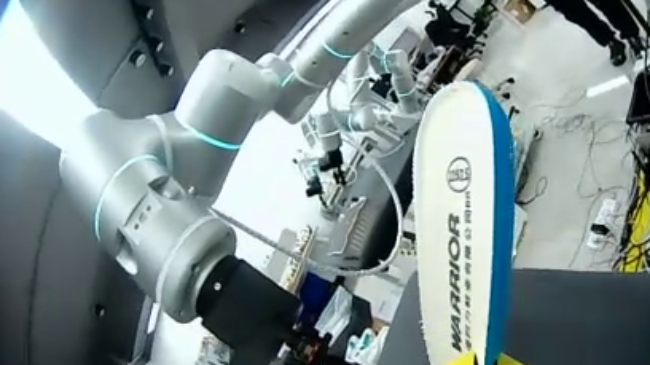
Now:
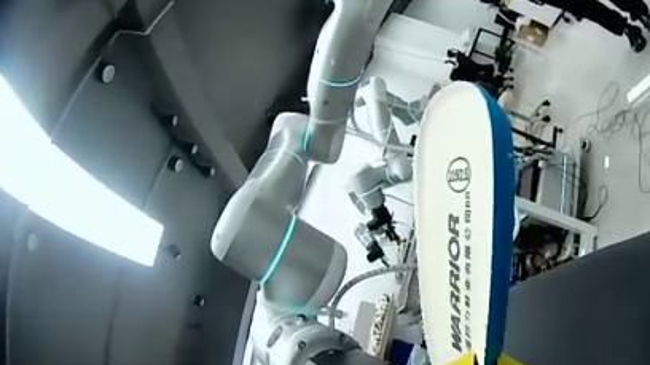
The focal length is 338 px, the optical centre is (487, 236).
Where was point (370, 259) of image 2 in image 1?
[309, 193]
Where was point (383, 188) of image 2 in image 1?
[341, 132]
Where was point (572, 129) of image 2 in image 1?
[528, 114]
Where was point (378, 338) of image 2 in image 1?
[294, 269]
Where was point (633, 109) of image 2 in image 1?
[592, 116]
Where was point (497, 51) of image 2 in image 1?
[477, 13]
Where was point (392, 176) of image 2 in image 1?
[354, 123]
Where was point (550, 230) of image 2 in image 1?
hidden
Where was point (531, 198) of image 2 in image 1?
hidden
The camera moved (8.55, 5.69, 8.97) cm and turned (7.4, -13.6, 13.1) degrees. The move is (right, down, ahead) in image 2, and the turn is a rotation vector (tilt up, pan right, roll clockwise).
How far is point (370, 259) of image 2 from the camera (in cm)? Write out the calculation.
In image 1: (309, 193)
Lens distortion: too large to triangulate
Estimated depth: about 197.4 cm
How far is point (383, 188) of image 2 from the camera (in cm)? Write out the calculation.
In image 1: (341, 132)
Lens distortion: too large to triangulate
Estimated depth: about 137.8 cm
